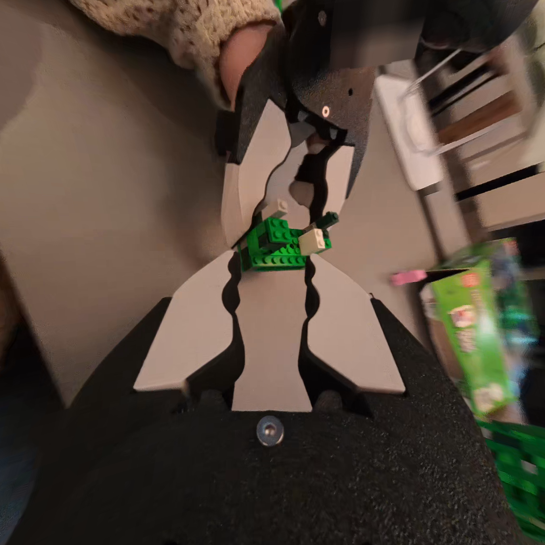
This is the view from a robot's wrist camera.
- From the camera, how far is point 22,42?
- The camera sees point 22,42 at a depth of 0.16 metres.
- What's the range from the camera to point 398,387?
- The camera depth at point 398,387 is 0.06 metres.
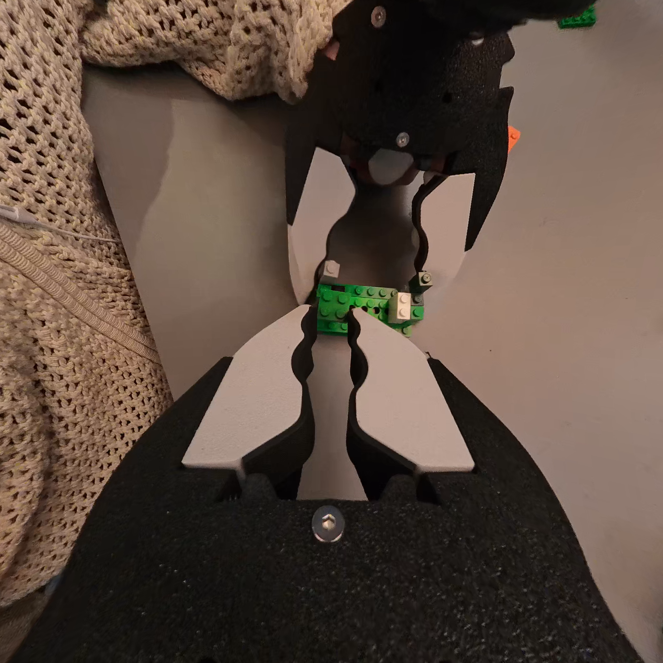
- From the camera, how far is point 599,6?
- The camera sees point 599,6 at a depth of 0.26 metres.
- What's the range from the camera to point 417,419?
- The camera depth at point 417,419 is 0.07 metres.
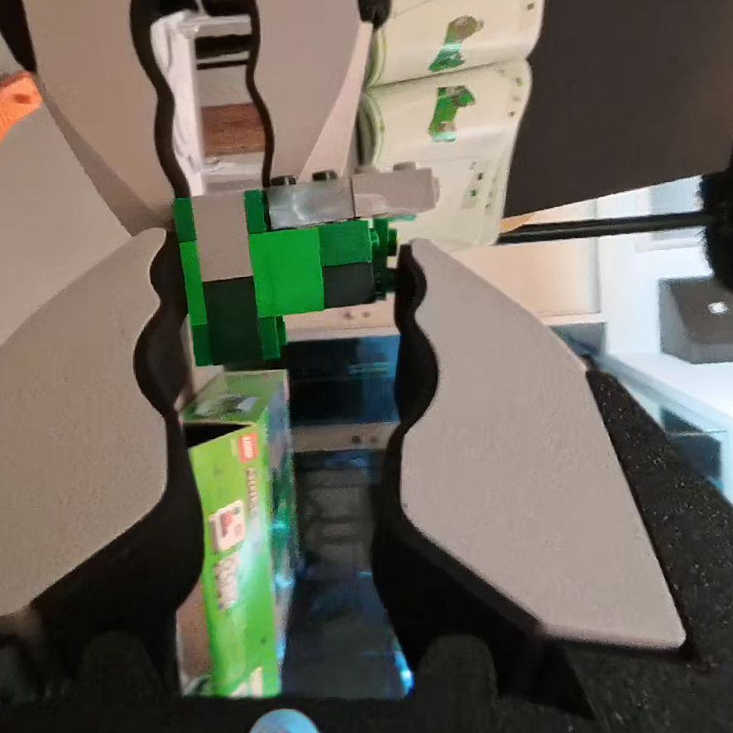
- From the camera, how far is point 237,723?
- The camera sees point 237,723 at a depth of 0.05 metres.
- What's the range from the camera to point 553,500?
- The camera depth at point 553,500 is 0.08 metres.
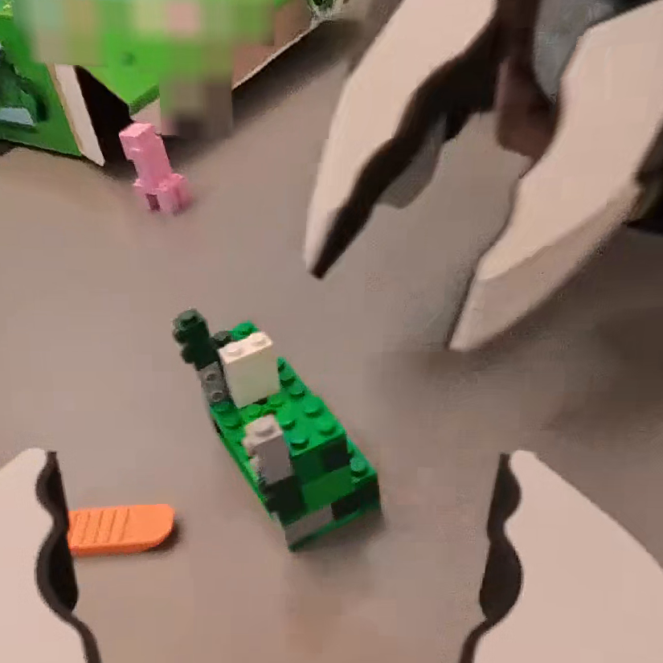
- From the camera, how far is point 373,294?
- The camera sees point 373,294 at a depth of 0.28 metres.
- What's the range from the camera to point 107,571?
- The camera depth at point 107,571 is 0.19 metres.
